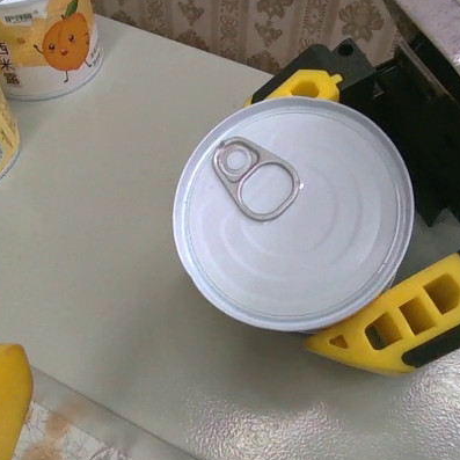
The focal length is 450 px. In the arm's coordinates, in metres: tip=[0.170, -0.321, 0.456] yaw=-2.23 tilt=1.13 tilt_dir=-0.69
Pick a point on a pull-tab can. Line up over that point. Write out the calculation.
Pull-tab can: pixel (278, 255)
Going straight down, the gripper lands at: (241, 446)
Gap right in the image ≈ 0.010 m
Gap up in the image ≈ 0.042 m
Image right, in the arm's axes = (cos(yaw), sin(yaw)) = (cos(-2.23), sin(-2.23)) = (-0.612, -0.790)
Image up, in the arm's axes = (-sin(yaw), cos(yaw)) = (0.790, -0.612)
Move = gap right × image right + gap up × image up = 0.010 × (-0.612, -0.790) + 0.042 × (0.790, -0.612) = (0.027, -0.034) m
Goal = tip + move = (0.170, -0.321) + (0.027, -0.034) = (0.197, -0.355) m
Distance to move = √(0.027² + (-0.034)²) = 0.043 m
Lined up to begin with (within 0.02 m)? 0.043 ≥ 0.02, so no
